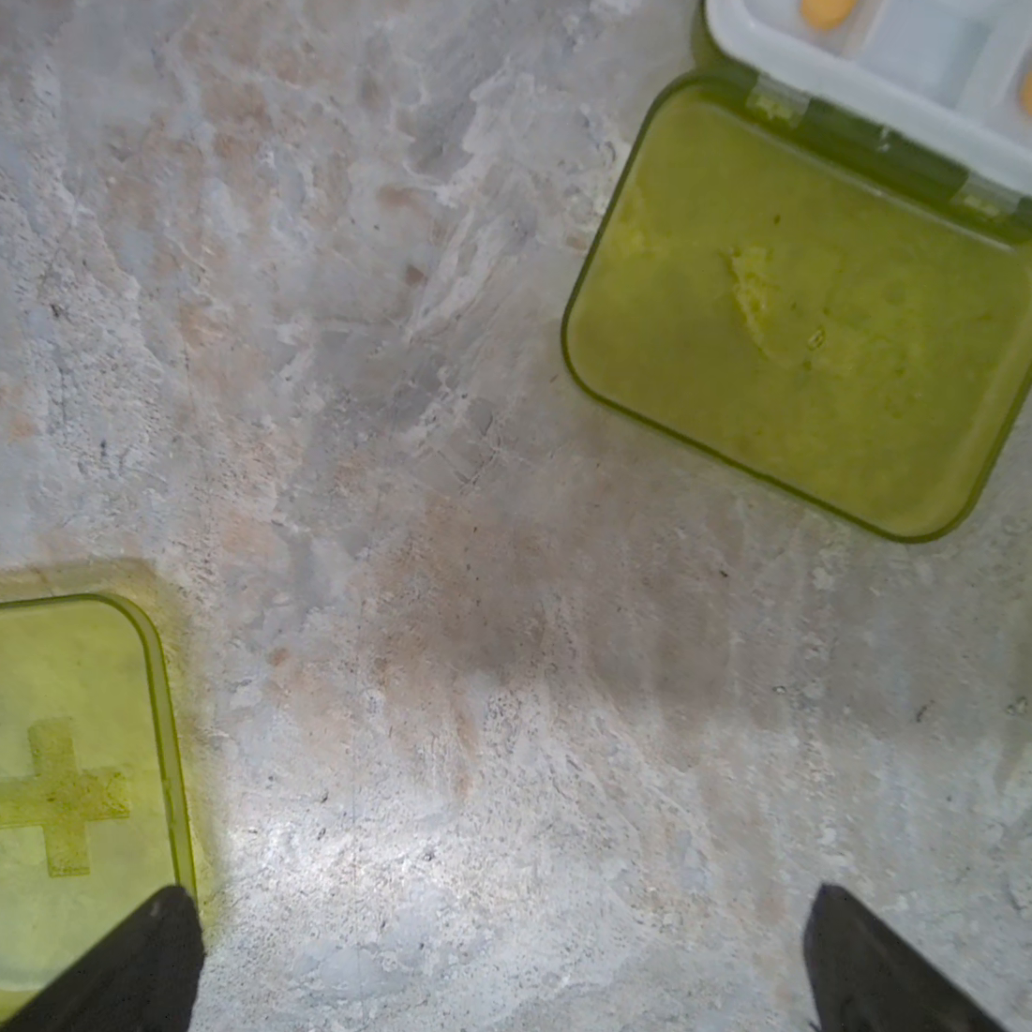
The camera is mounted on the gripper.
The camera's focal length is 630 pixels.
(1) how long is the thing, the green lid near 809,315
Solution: About 10.6 centimetres
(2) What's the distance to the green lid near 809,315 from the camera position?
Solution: About 14.9 centimetres
